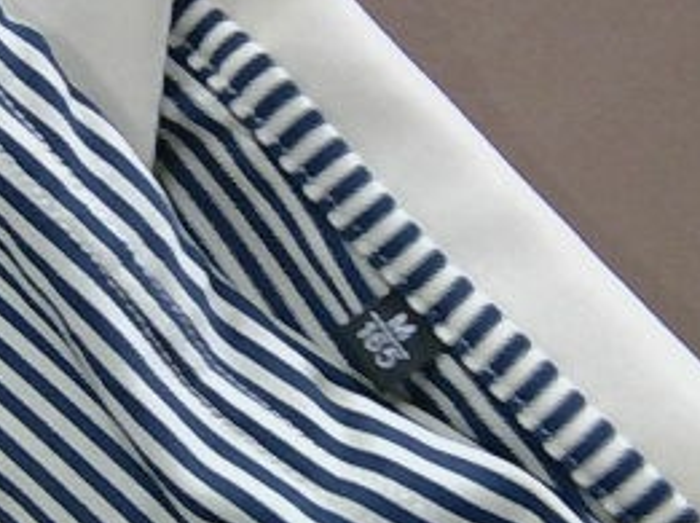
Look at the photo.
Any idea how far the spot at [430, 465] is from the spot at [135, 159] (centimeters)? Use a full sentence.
The spot at [430, 465] and the spot at [135, 159] are 7.3 centimeters apart.
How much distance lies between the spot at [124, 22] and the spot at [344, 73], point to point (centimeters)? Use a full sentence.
The actual distance between the spot at [124, 22] and the spot at [344, 73] is close to 3.9 centimeters.
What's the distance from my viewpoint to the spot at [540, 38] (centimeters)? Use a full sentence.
Looking through the camera, the spot at [540, 38] is about 23.6 centimeters away.
